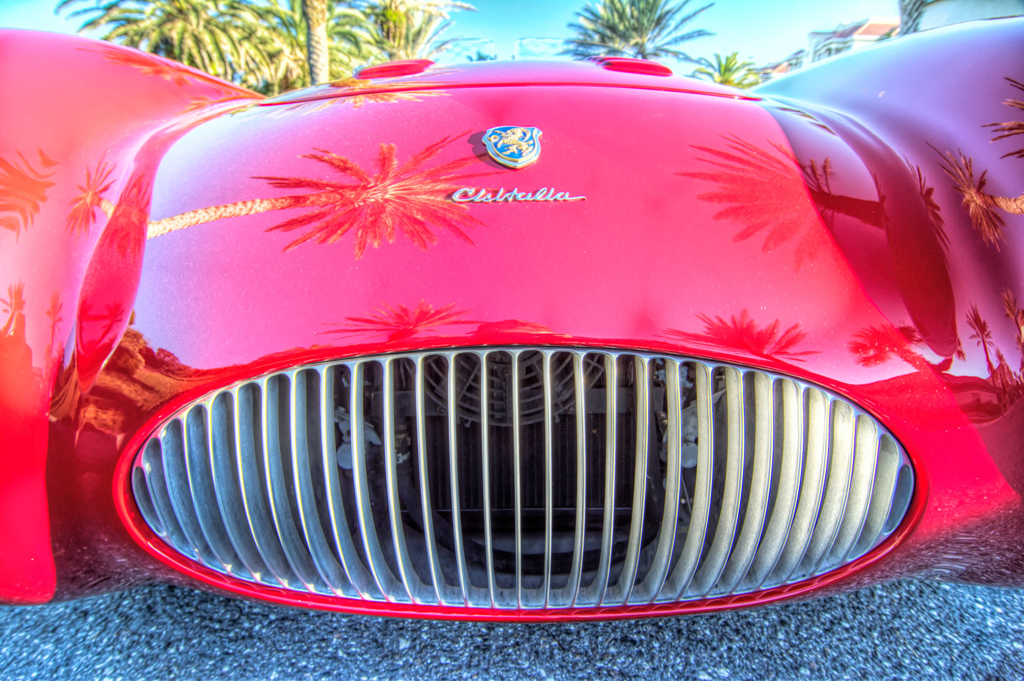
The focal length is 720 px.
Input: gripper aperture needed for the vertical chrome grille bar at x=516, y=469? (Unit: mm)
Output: Approx. 9 millimeters
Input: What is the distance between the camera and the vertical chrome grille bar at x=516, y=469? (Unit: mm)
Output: Approx. 764 millimeters
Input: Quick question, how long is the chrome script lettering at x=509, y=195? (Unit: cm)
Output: Approx. 14.8 centimeters
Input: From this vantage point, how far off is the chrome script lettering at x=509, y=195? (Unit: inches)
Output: Approx. 31.2 inches
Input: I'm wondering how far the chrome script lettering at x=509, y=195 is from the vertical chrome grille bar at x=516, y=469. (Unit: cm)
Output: Approx. 29.8 centimeters
